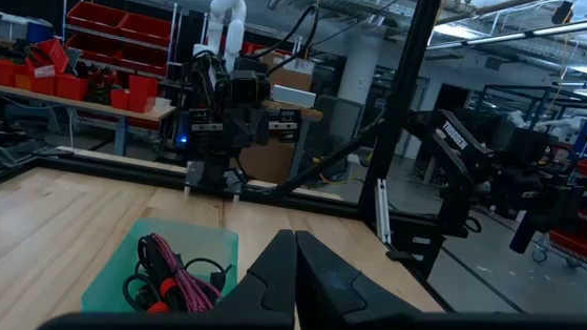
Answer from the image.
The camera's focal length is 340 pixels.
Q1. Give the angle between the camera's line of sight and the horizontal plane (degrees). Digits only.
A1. 12

